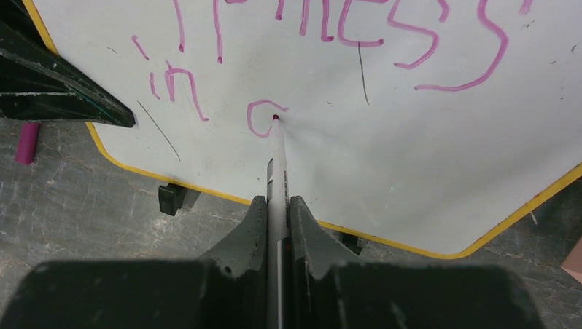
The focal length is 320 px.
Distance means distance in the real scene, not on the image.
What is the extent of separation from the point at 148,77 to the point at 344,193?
14.5cm

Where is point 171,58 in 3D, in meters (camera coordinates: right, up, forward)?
(-0.065, 0.057, 0.168)

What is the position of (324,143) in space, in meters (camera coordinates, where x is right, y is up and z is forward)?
(0.019, 0.013, 0.187)

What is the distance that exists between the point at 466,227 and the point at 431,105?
108 millimetres

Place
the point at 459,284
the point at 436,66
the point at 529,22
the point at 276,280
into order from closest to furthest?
the point at 459,284 → the point at 276,280 → the point at 529,22 → the point at 436,66

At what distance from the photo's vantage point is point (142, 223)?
281 mm

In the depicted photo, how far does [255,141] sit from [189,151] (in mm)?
56

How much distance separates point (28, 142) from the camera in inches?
10.82

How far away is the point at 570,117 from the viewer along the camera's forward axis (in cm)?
13.6

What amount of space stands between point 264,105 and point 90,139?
0.199 metres

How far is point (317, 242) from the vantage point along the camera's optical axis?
0.089 meters

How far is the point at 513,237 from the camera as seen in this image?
0.273 meters

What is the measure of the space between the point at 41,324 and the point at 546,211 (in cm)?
34.5

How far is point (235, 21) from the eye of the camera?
14.3cm

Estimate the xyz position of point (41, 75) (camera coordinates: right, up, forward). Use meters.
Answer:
(-0.151, 0.054, 0.185)

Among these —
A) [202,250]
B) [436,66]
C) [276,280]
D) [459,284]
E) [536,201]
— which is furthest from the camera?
[202,250]

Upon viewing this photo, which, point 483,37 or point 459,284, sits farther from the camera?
point 483,37

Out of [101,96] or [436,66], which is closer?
[436,66]

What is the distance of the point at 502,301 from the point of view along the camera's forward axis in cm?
3.2

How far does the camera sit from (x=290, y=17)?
5.32 inches

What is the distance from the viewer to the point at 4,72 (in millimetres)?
184

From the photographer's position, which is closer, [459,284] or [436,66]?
[459,284]

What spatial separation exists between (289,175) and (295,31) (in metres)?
0.102
